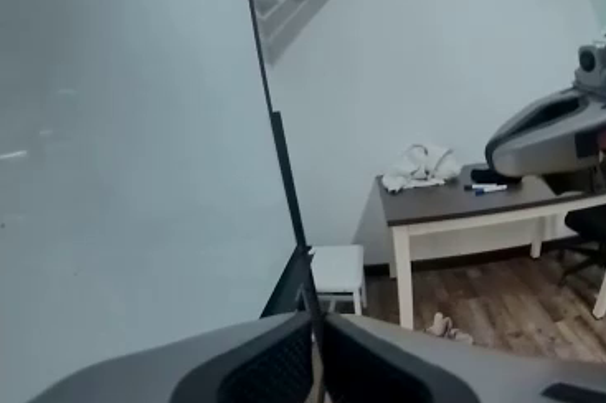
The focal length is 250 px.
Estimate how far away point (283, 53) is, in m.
1.54
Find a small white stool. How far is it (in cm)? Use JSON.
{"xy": [337, 265], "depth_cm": 129.1}
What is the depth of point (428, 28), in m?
1.33
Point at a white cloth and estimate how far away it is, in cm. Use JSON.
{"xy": [426, 165], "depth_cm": 125.5}
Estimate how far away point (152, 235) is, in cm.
19.0
